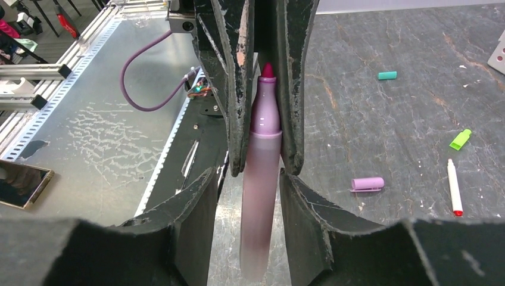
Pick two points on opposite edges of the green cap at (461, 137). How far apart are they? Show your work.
Physical size ≈ 3.8 cm
Opposite edges: (453, 148), (469, 129)
Apparent size = √((469 − 453)² + (148 − 129)²) = 25 px
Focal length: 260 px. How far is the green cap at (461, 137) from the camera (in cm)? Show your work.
Distance = focal length × physical size ÷ apparent size = 260 × 3.8 ÷ 25 = 39.5 cm
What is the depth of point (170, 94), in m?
0.560
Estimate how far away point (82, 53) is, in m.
0.727
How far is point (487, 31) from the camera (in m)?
0.487
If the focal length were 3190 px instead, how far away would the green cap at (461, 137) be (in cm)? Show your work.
Distance = focal length × physical size ÷ apparent size = 3190 × 3.8 ÷ 25 = 484.9 cm
